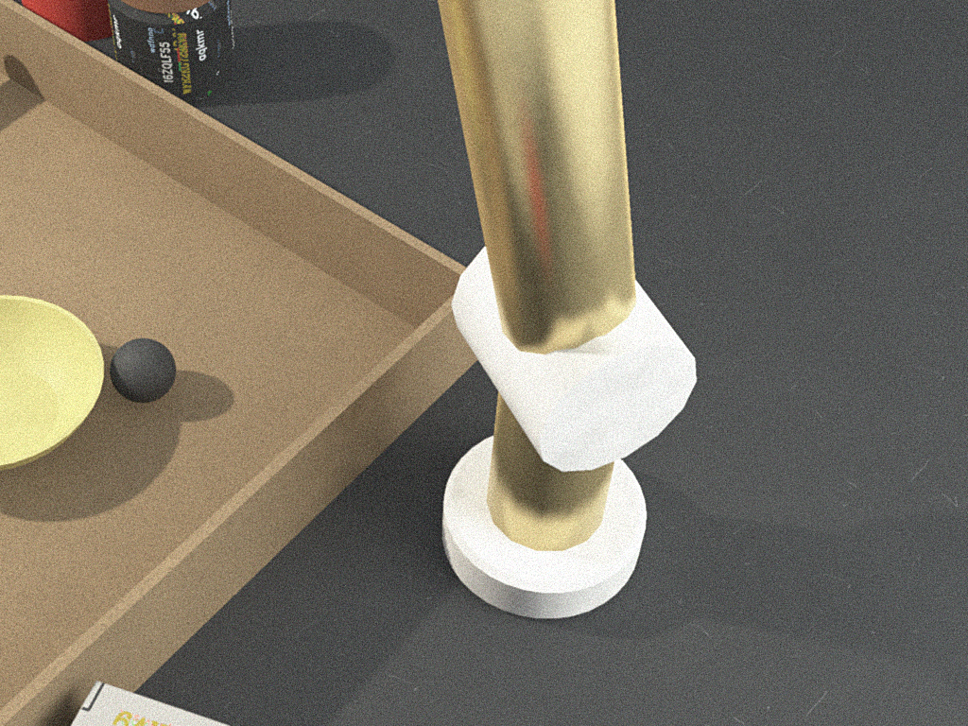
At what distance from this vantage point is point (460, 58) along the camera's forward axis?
610 millimetres

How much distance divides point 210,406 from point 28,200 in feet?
0.740

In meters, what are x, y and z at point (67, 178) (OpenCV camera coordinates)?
(-0.290, -0.129, 1.098)

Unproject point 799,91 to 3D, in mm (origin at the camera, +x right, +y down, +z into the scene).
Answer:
(244, -210, 1217)

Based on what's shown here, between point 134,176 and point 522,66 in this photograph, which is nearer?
point 522,66

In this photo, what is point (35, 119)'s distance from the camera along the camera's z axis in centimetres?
113.5

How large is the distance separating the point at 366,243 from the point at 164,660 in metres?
0.296

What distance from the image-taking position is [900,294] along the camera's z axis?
1.081 metres

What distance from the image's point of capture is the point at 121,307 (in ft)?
3.356

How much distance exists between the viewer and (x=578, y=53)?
598 millimetres

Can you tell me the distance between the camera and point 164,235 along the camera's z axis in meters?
1.068

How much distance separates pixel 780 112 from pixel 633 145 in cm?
12.4

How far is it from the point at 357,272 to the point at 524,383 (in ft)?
0.975

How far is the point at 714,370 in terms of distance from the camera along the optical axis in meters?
1.025

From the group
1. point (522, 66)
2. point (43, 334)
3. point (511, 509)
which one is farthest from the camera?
point (43, 334)

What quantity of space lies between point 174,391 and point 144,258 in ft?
0.390

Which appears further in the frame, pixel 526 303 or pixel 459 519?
pixel 459 519

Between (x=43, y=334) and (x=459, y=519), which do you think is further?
(x=43, y=334)

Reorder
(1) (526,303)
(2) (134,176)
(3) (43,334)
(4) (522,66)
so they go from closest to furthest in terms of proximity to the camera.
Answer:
(4) (522,66) < (1) (526,303) < (3) (43,334) < (2) (134,176)

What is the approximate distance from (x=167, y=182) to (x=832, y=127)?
49.6 cm

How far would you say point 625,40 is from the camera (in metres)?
1.245

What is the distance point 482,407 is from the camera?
99.2cm

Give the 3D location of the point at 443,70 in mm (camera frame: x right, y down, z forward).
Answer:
(-31, -224, 1206)
